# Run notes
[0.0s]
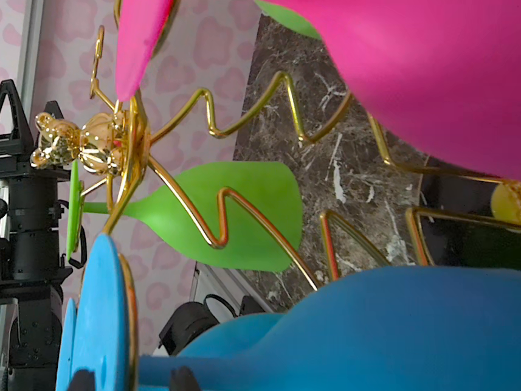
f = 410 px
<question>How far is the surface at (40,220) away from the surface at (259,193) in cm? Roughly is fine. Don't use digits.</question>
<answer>twenty-four centimetres</answer>
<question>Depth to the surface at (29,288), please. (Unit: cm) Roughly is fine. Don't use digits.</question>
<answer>forty centimetres</answer>
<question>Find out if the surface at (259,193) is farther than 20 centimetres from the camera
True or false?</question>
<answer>true</answer>
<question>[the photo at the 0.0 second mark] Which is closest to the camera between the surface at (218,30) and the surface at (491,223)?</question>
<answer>the surface at (491,223)</answer>
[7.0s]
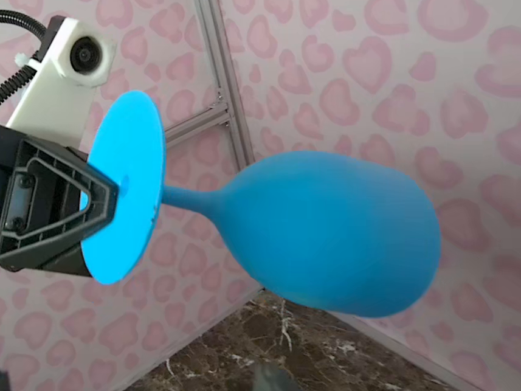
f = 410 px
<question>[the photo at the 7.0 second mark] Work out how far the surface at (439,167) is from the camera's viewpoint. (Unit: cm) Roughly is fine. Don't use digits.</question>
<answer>sixty-four centimetres</answer>
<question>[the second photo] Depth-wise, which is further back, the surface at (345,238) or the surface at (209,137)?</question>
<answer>the surface at (209,137)</answer>
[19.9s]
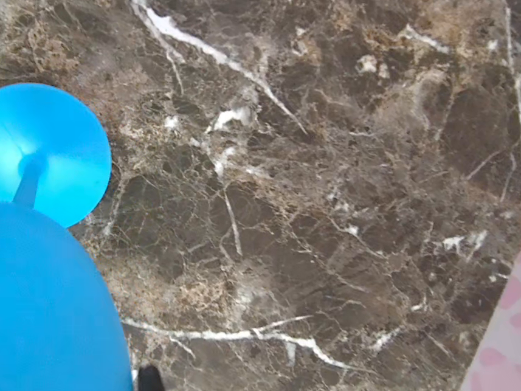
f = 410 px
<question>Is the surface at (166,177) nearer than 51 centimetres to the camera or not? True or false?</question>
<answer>true</answer>
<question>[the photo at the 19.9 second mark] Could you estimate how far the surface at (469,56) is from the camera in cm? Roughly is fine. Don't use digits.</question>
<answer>thirty-six centimetres</answer>
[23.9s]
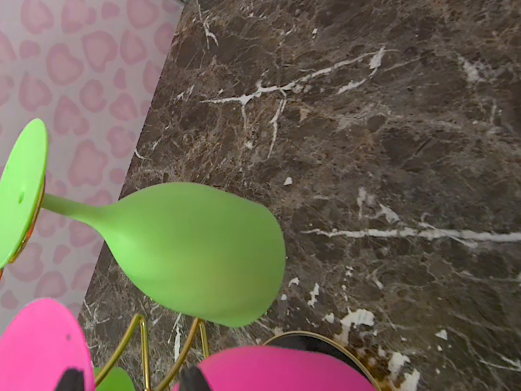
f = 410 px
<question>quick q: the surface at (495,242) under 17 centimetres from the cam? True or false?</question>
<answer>false</answer>
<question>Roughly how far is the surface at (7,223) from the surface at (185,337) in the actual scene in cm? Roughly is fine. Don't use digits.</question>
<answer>thirty-seven centimetres</answer>
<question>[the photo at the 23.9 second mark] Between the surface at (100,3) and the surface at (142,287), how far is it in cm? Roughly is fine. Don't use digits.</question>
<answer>sixty-four centimetres</answer>
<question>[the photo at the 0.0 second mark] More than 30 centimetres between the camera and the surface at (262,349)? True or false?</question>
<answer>false</answer>
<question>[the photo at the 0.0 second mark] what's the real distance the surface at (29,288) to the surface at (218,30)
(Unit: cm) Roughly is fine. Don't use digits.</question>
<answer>fifty-six centimetres</answer>
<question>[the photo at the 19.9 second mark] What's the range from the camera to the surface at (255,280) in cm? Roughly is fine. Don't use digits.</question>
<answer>thirty centimetres</answer>
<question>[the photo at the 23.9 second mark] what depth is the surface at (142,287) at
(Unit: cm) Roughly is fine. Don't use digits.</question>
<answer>twenty-four centimetres</answer>
